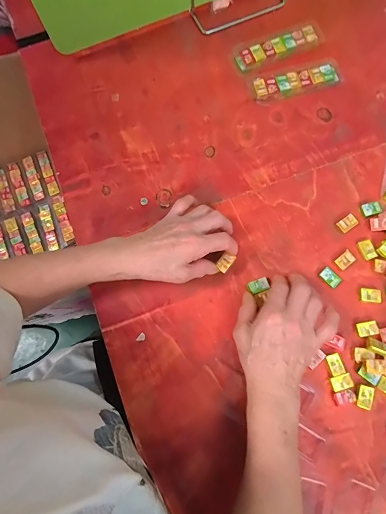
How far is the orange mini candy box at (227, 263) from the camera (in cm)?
39.8
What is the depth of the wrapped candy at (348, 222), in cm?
43.0
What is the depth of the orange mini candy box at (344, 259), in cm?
41.9
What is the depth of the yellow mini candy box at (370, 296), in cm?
40.7
